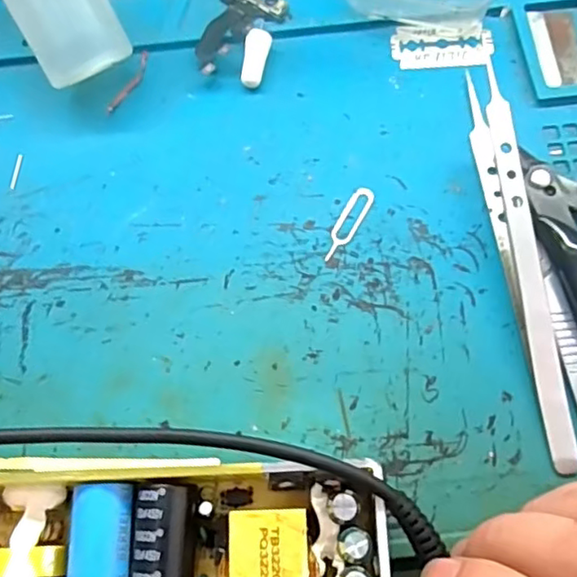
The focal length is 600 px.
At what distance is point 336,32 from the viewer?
257 millimetres

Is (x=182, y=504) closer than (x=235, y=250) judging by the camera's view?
Yes

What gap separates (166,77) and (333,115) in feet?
0.237

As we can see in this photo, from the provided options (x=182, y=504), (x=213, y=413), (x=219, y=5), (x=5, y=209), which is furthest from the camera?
(x=219, y=5)

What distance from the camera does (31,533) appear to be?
0.180m

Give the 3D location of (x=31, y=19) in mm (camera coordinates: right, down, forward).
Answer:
(-96, -101, 225)

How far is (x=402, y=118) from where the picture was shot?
0.800 ft

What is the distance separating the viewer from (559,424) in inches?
7.91

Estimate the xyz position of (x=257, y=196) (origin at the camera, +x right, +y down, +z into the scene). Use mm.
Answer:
(-12, -36, 235)

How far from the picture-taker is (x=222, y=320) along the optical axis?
0.721 ft

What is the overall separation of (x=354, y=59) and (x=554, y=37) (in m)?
0.086

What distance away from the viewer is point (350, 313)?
21.9cm

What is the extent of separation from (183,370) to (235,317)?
1.04 inches

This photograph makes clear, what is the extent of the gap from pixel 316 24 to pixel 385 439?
17.3 centimetres

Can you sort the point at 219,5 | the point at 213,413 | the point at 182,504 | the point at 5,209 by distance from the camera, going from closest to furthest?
1. the point at 182,504
2. the point at 213,413
3. the point at 5,209
4. the point at 219,5

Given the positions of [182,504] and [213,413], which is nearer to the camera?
[182,504]

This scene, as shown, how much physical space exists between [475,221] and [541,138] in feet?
0.154

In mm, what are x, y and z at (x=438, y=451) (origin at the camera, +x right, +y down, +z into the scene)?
(50, 55, 202)

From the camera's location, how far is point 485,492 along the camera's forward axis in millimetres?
197

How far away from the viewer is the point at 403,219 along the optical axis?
230 mm

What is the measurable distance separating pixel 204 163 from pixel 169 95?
0.118ft

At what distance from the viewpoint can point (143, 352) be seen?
0.216 metres
